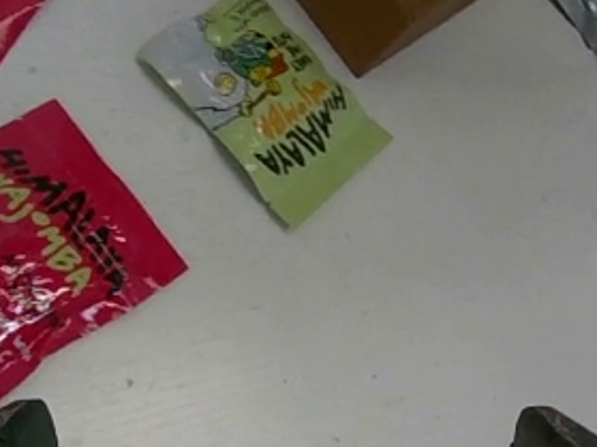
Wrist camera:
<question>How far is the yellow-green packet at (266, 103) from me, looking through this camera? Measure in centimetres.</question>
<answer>About 40.1 centimeters</answer>
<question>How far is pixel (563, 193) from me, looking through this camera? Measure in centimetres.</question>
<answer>About 49.7 centimeters</answer>
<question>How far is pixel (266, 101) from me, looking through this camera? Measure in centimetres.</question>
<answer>About 40.1 centimeters</answer>
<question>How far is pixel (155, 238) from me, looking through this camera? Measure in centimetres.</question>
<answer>About 35.5 centimeters</answer>
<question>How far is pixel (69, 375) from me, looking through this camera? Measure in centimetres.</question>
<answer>About 31.7 centimeters</answer>
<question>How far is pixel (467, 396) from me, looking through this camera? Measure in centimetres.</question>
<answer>About 40.5 centimeters</answer>
